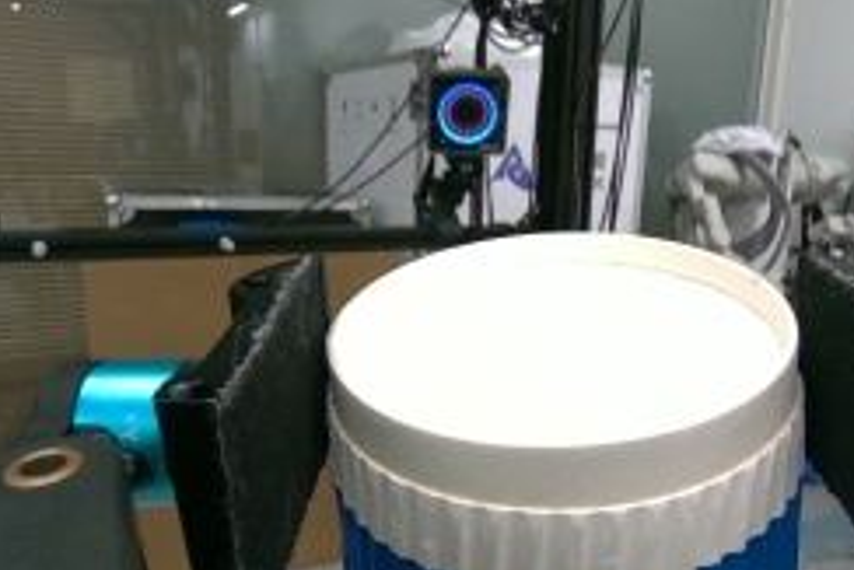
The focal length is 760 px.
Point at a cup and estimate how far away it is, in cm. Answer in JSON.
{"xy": [565, 494], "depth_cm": 7.7}
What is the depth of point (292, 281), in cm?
9.8
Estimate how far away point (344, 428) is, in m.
0.09
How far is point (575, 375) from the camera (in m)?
0.09
